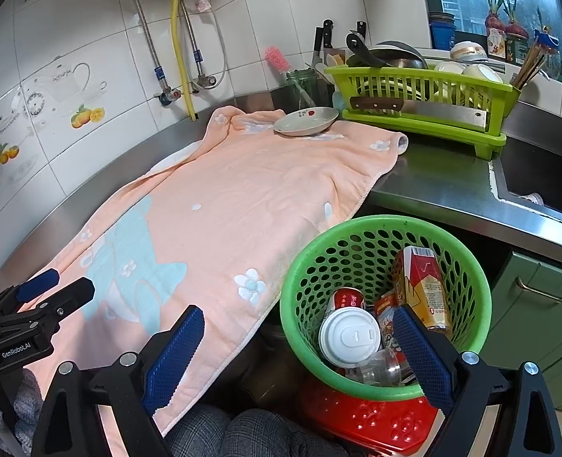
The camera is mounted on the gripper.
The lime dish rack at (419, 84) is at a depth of 39 cm.
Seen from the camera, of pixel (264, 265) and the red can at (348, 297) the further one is the red can at (348, 297).
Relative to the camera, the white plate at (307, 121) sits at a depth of 68 cm.
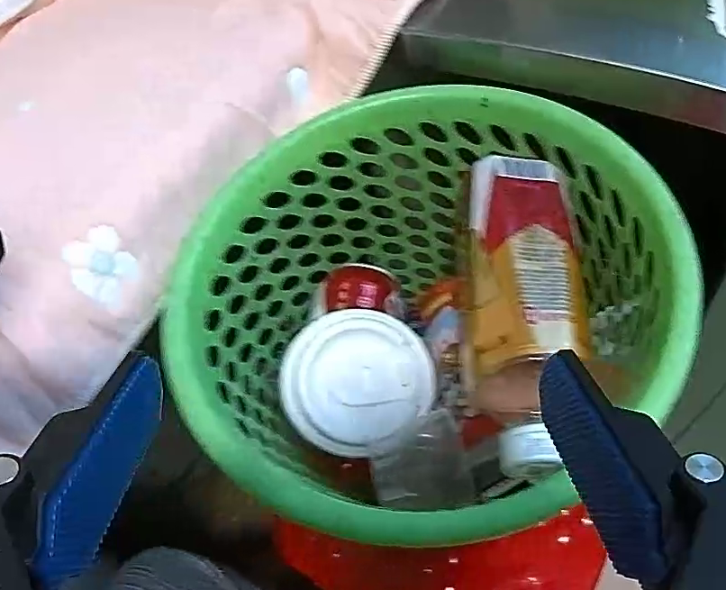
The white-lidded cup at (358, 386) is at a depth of 33 cm.
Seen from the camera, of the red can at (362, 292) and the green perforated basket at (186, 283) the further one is the red can.
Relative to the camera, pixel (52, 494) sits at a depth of 7 cm.
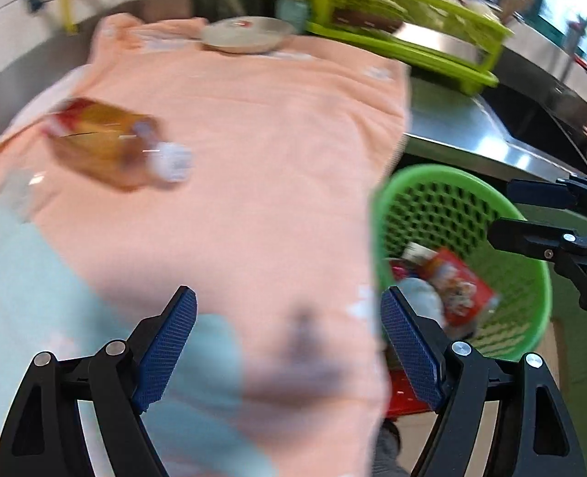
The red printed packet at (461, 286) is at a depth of 32 cm.
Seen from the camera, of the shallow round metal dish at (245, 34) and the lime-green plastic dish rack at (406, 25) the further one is the shallow round metal dish.
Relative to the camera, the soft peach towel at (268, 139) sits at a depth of 28 cm.
